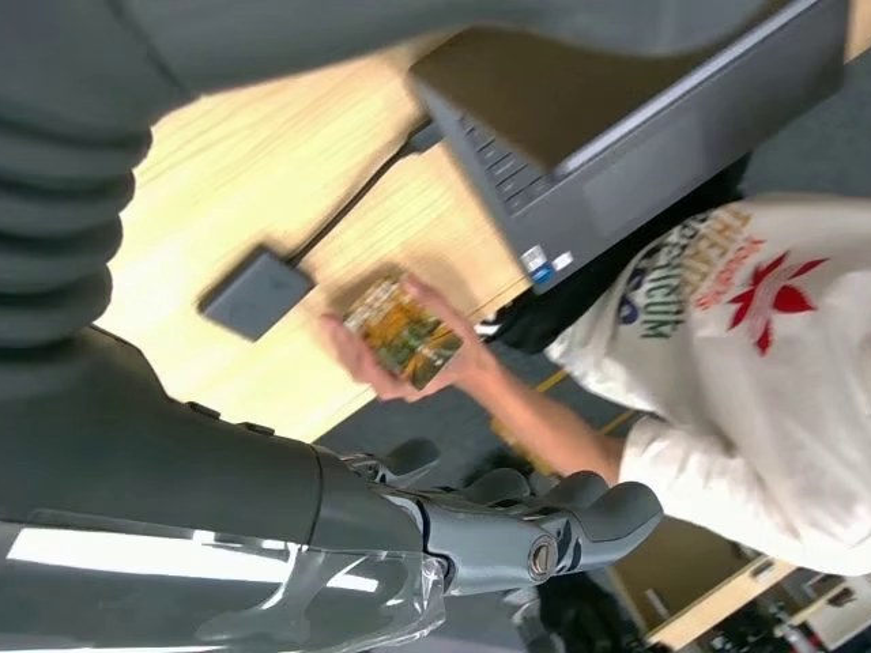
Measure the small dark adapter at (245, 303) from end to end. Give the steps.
Real size: about 6.6 cm
Opposite edges: (223, 325), (287, 265)
Apparent size = sqrt((287 - 223)^2 + (325 - 265)^2) = 88 px
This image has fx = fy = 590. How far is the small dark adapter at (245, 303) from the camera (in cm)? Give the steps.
Depth = focal length * real size / apparent size = 590 * 6.6 / 88 = 44.2 cm
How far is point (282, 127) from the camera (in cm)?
37.5
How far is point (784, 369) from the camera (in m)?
0.620
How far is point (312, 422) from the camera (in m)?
0.564
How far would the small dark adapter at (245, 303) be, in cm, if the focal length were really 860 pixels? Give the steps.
Depth = focal length * real size / apparent size = 860 * 6.6 / 88 = 64.5 cm
